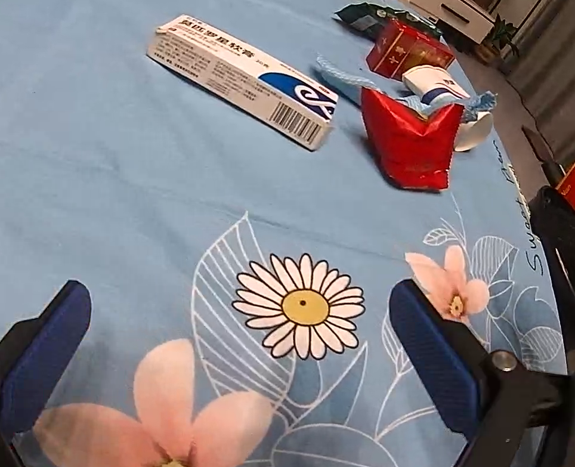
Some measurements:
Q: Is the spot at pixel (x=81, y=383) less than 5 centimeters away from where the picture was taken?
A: No.
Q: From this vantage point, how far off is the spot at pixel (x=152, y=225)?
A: 16.8 centimeters.
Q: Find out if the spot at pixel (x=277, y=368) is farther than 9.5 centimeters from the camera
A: Yes.
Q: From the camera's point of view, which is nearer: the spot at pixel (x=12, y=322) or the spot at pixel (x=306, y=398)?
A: The spot at pixel (x=12, y=322).
